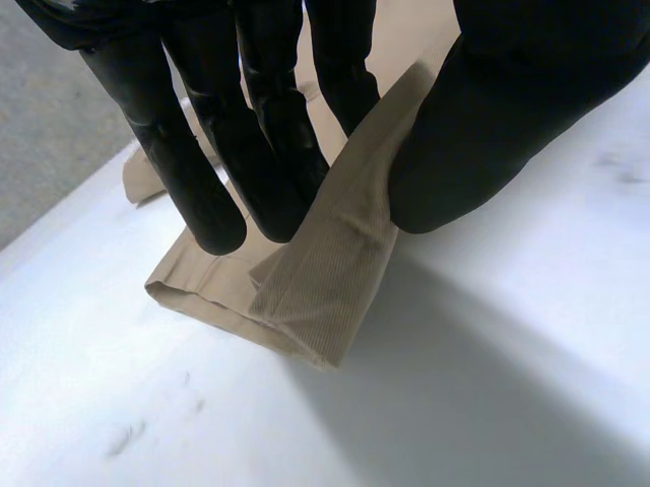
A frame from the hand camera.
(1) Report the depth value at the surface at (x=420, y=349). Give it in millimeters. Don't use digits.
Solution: One hundred sixty-eight millimetres.
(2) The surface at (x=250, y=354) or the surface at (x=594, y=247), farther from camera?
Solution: The surface at (x=250, y=354).
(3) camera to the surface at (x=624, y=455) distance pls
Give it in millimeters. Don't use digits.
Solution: One hundred twenty millimetres.
